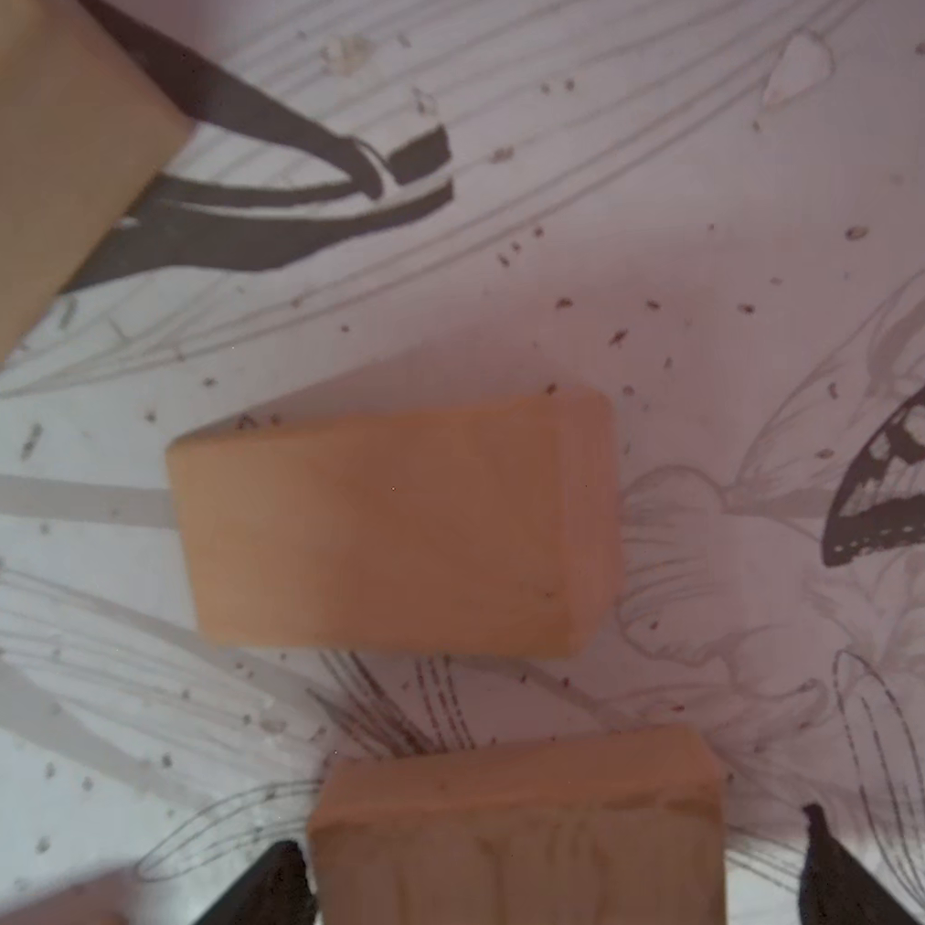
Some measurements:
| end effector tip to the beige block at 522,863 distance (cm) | 0.8 |
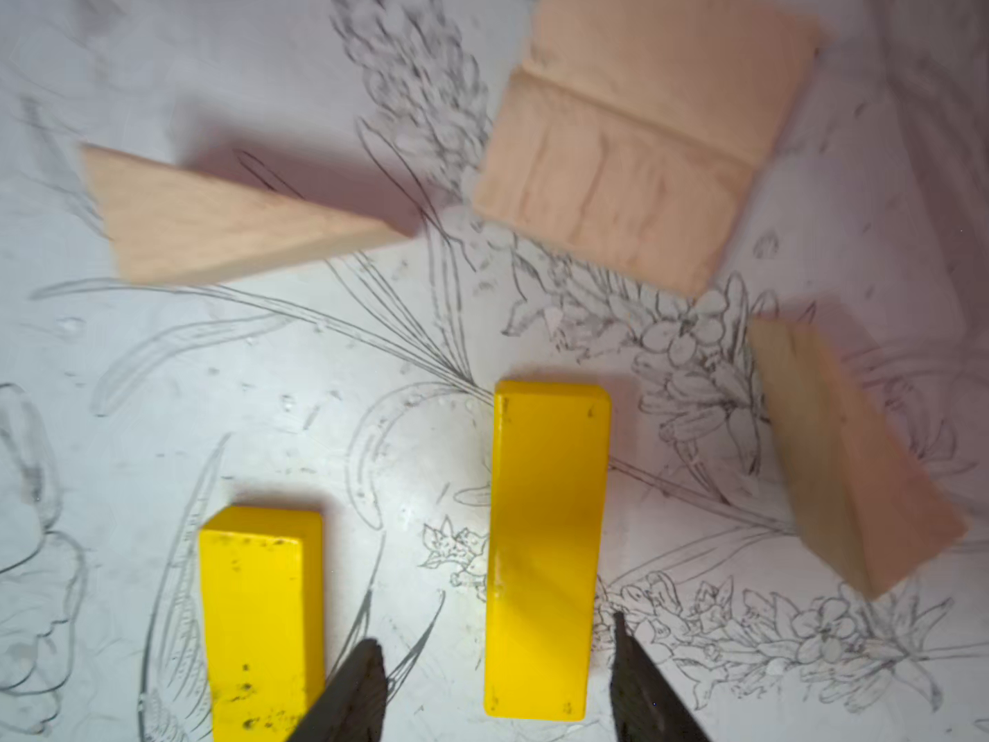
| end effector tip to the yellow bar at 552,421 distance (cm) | 5.3 |
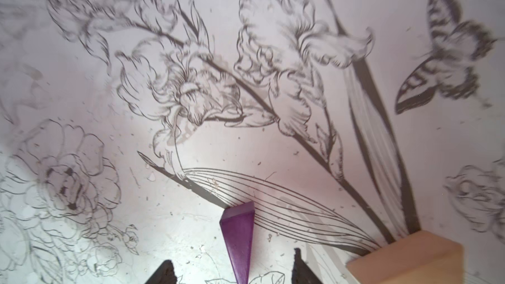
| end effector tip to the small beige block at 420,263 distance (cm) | 12.6 |
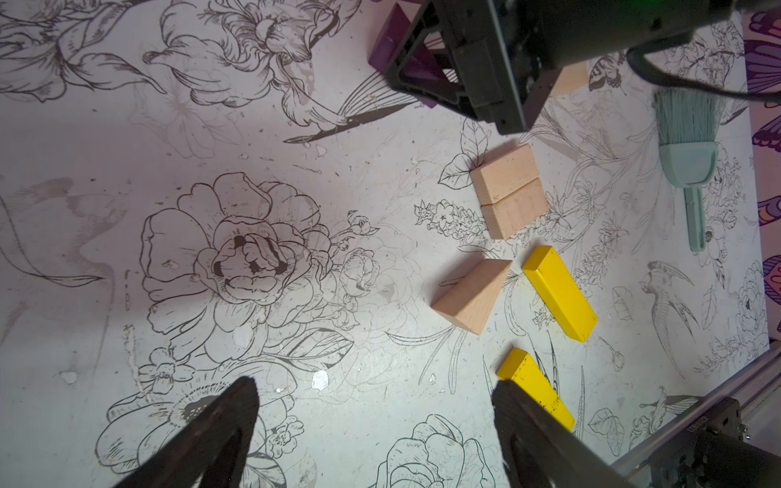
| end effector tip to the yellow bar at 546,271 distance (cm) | 21.0 |
